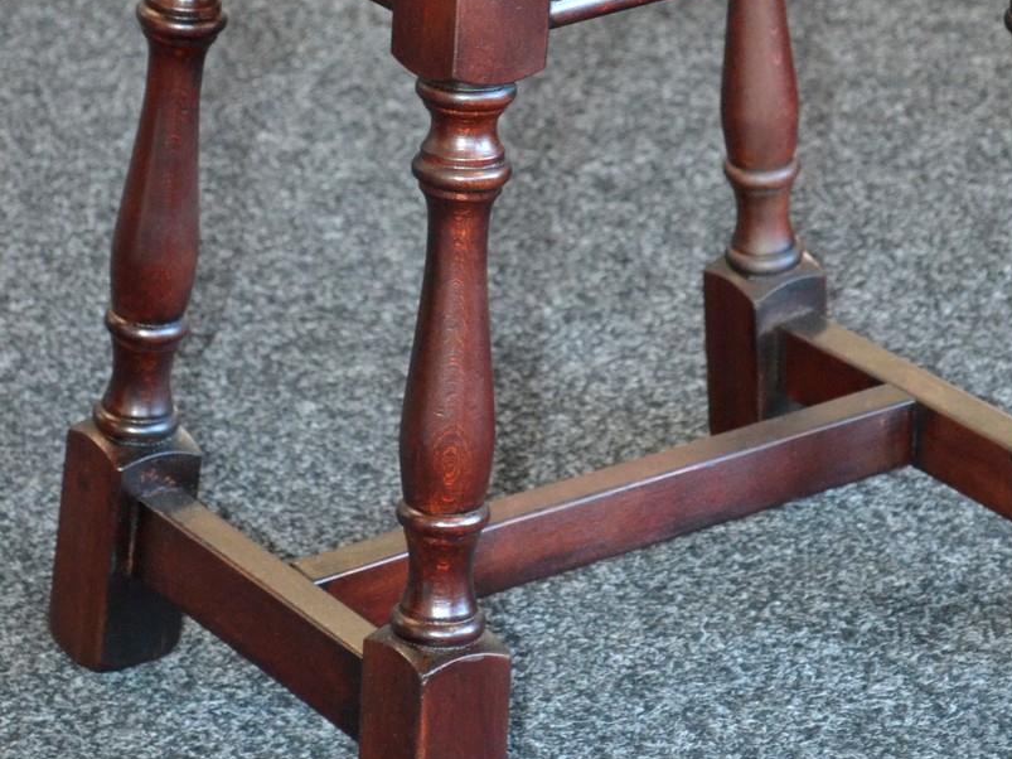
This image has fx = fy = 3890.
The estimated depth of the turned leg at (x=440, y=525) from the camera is 4.7 feet.
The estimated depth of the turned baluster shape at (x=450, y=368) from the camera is 4.7 feet.
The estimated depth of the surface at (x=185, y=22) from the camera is 5.0 feet.
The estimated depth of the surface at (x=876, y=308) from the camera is 6.4 feet.
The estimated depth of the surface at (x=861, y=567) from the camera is 5.6 feet.
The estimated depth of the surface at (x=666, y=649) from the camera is 5.4 feet.
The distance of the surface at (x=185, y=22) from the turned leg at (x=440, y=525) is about 0.8 feet.
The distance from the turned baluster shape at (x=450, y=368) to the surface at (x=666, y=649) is 0.9 feet.
